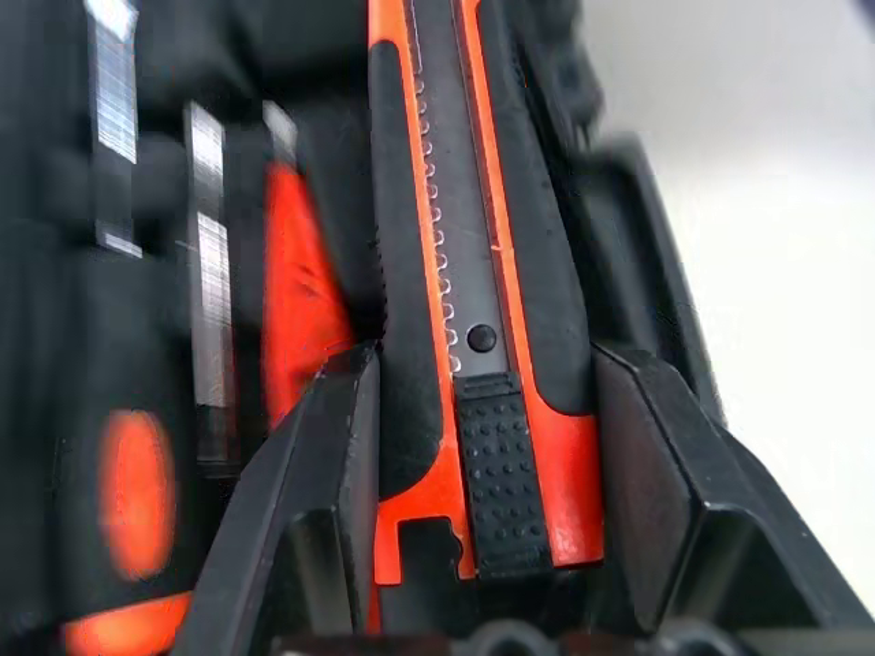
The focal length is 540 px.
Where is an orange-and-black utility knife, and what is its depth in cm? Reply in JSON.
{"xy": [490, 450], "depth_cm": 8.8}
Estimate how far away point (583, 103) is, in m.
0.115
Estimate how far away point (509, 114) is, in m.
0.114
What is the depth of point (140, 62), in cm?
14.2
